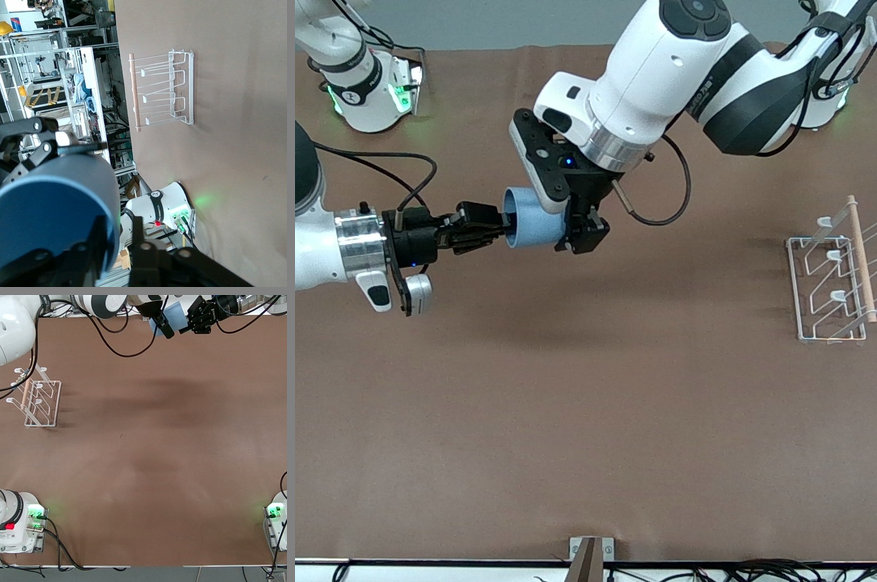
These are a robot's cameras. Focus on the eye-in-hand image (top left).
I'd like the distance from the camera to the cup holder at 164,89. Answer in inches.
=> 35.0 inches
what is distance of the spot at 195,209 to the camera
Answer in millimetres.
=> 924 millimetres
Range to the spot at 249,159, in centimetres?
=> 58.2 centimetres
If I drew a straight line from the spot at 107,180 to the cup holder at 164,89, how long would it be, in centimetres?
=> 77.5 centimetres
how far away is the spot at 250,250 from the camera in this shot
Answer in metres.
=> 0.652 metres
